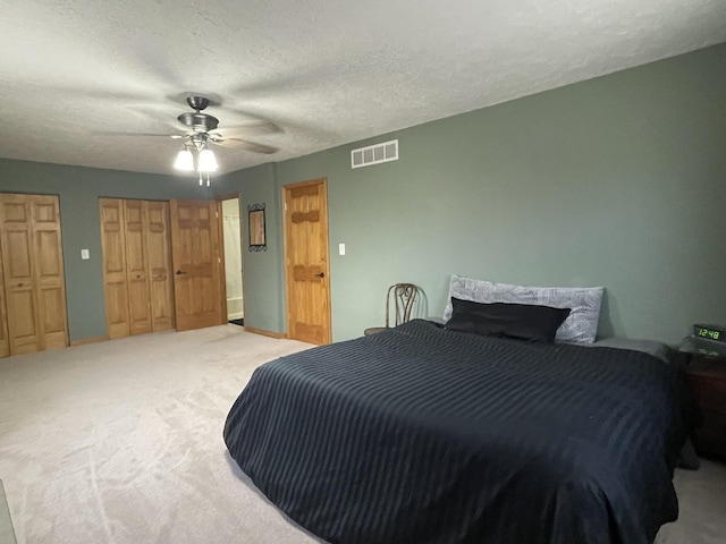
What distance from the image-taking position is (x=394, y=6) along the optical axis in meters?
1.83

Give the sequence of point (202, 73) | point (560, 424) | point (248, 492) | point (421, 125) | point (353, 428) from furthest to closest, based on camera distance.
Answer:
point (421, 125)
point (202, 73)
point (248, 492)
point (353, 428)
point (560, 424)

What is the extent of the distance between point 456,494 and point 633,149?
8.25 feet

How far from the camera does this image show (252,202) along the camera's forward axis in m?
5.53

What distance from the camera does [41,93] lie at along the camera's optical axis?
106 inches

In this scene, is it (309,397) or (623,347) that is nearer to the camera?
(309,397)

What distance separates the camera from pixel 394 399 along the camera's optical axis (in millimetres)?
1694

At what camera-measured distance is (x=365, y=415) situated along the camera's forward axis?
1.69 meters

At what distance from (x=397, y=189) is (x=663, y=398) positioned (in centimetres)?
279

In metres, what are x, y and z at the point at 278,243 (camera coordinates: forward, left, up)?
(5.26, 1.13, 0.39)

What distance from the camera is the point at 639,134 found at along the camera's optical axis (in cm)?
261

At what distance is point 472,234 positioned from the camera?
345 cm

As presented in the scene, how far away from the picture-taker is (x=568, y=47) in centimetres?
228

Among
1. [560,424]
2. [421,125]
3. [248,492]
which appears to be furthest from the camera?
[421,125]

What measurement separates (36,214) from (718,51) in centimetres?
667

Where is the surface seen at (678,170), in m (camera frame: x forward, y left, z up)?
(2.48, -1.99, 0.64)

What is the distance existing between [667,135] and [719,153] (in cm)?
30

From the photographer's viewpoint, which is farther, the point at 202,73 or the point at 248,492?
the point at 202,73

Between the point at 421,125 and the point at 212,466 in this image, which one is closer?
the point at 212,466

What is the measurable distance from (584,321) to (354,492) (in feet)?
6.34

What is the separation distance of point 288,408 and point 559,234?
7.58 ft

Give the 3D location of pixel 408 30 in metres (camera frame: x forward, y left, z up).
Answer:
(2.04, -0.24, 1.25)

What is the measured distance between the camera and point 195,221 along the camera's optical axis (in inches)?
238
